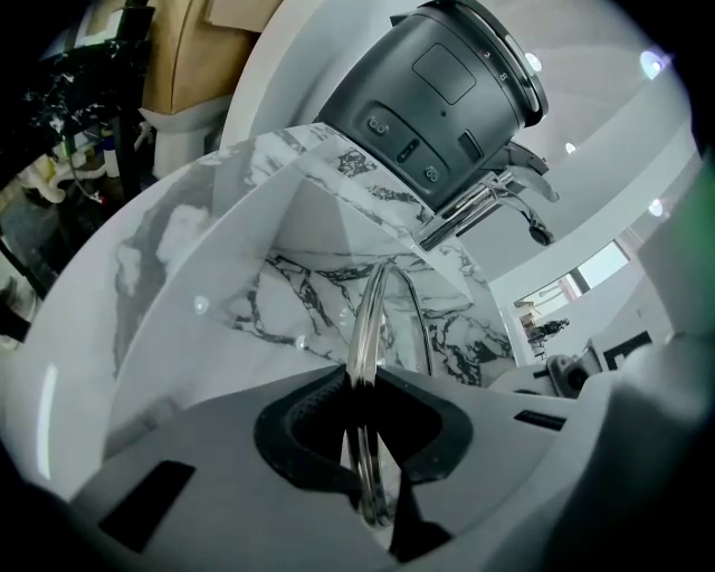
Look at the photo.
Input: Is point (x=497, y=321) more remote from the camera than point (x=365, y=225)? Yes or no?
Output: yes
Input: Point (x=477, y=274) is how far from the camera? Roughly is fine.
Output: 35 cm
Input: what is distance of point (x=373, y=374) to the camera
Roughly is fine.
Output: 9 cm
